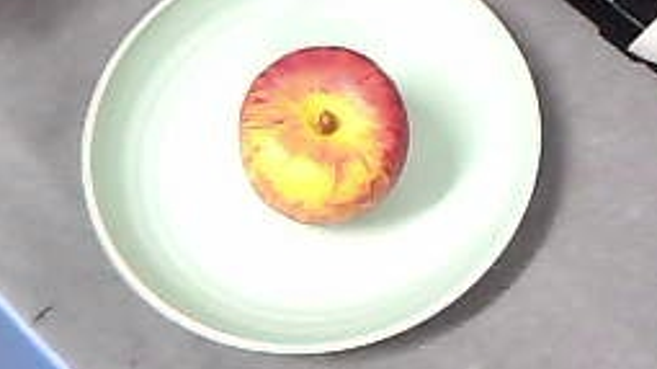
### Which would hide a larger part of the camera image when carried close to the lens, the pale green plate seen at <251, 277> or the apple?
the pale green plate

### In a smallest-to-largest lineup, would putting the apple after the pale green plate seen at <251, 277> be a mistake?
yes

